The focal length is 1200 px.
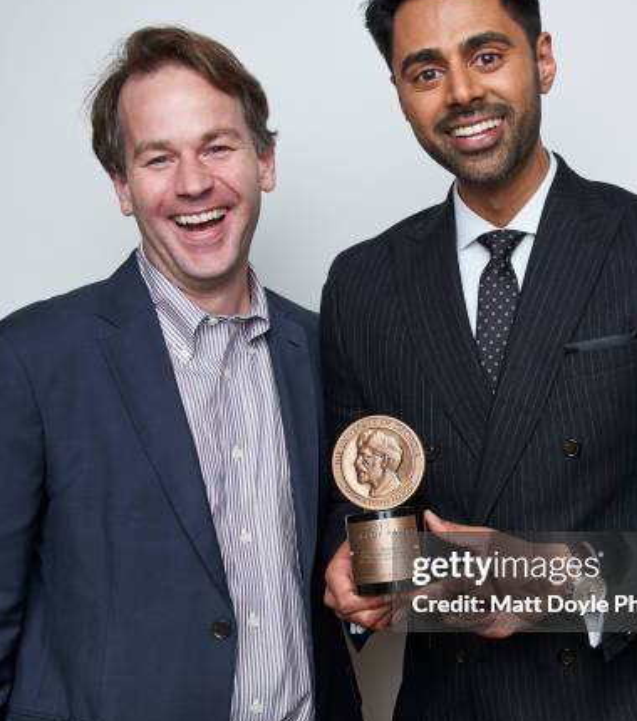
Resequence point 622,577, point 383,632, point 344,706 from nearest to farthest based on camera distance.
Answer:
1. point 622,577
2. point 344,706
3. point 383,632

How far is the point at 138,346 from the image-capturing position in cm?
263

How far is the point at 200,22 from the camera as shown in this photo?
3842mm

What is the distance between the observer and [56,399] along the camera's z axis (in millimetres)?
2521

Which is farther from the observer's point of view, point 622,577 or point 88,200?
point 88,200

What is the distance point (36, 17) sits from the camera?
395 cm

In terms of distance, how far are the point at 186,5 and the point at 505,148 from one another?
1693 millimetres

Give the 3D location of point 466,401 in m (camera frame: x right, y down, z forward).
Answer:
(0.30, 0.08, 2.44)

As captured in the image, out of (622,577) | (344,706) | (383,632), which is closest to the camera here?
(622,577)

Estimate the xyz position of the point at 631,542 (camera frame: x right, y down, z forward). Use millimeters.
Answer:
(610, 355, 2321)

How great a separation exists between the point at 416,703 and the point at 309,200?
1.76 m

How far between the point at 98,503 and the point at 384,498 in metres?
0.60

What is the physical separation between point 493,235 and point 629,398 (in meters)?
0.47

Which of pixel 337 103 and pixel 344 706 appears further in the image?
pixel 337 103

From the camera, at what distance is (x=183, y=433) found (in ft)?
8.42

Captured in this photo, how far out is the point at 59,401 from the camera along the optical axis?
252 cm

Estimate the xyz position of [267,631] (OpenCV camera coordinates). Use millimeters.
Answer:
(-110, 583, 2579)

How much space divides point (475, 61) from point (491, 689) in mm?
1318

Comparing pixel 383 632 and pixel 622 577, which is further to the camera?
pixel 383 632

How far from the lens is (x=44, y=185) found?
12.9 feet

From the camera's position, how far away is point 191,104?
107 inches

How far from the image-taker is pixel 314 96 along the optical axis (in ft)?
12.4

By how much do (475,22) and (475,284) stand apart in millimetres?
548
